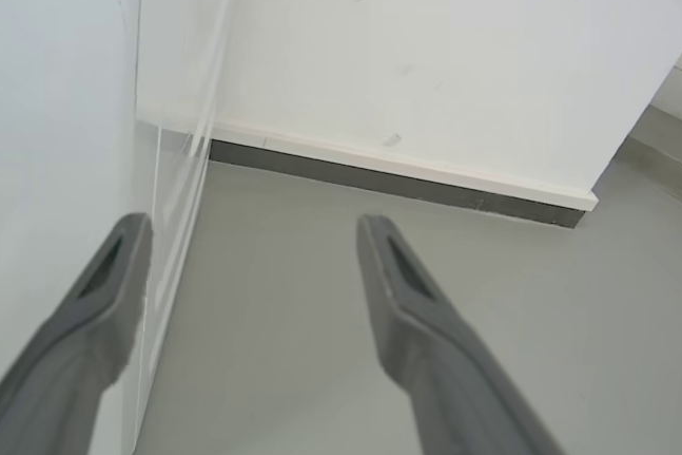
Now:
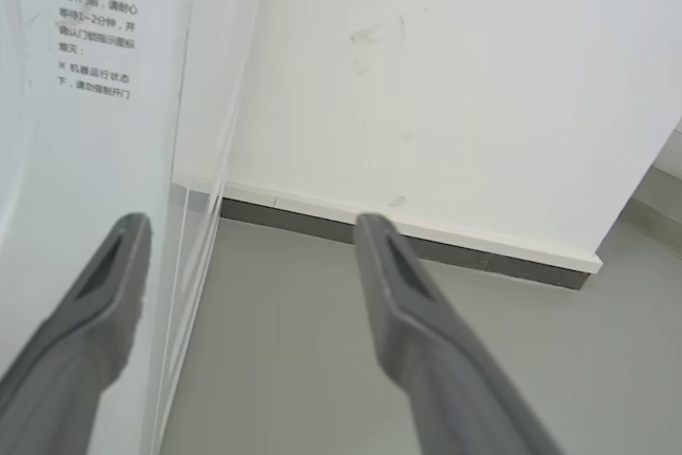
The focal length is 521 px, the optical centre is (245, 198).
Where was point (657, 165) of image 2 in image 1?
[655, 103]
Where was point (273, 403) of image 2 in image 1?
[264, 342]
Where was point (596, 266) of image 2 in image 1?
[591, 204]
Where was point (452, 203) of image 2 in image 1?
[448, 141]
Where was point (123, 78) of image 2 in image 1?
out of view
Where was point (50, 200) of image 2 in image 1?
[2, 107]
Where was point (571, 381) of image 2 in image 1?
[564, 317]
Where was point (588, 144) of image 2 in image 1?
[589, 77]
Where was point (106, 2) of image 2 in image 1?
out of view
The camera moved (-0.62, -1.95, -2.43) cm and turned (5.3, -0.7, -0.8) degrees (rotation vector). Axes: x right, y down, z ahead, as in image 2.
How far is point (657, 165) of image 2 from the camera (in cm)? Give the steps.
Same point in image 1: (655, 103)
Lens distortion: too large to triangulate
Estimated depth ≈ 133.0 cm
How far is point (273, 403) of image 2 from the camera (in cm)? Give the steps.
Same point in image 1: (264, 342)
Lens distortion: small
Without the rotation = (264, 342) rotated by (-5.3, 0.7, 0.8) degrees = (269, 396)
Shift in y = 396 − 403 = -7 px, too small to triangulate
Estimated depth ≈ 65.5 cm
